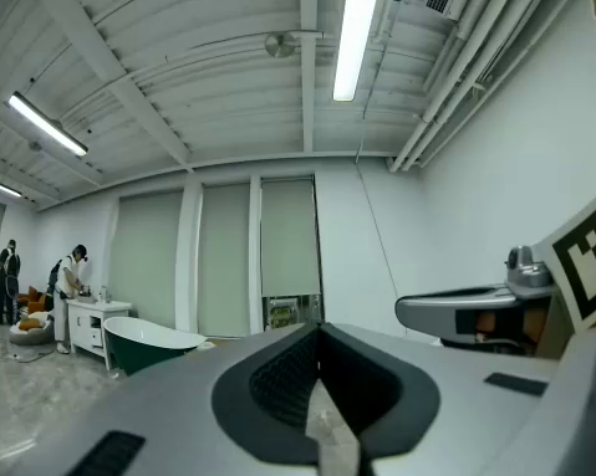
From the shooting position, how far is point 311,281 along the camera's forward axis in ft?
7.471

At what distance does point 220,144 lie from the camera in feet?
7.419

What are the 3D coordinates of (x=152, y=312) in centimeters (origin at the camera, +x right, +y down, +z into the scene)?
(-202.4, 103.7, 218.7)

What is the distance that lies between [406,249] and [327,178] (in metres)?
1.371

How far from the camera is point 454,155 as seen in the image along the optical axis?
1670 millimetres

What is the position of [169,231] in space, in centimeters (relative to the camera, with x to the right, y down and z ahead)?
(-184.5, -8.0, 244.9)

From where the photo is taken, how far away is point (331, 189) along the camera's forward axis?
7.727ft

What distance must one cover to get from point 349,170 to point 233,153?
5.109ft

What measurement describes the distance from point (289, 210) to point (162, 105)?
6.361ft

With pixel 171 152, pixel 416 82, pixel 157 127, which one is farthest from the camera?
pixel 171 152

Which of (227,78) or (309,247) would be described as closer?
(227,78)

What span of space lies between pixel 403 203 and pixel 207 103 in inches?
103.77

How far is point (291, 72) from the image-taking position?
53.59 inches

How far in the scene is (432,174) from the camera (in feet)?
6.930

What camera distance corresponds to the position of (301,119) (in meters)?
1.952

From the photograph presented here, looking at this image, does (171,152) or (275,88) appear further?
(171,152)

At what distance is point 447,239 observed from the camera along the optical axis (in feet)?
6.502

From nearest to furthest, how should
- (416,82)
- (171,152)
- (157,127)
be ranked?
(416,82)
(157,127)
(171,152)

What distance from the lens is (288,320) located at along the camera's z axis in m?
2.242

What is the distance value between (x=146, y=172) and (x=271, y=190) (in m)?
1.936

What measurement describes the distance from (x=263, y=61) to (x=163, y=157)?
1.976m

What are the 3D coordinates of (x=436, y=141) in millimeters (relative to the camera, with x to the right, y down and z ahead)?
(1739, -1236, 1866)
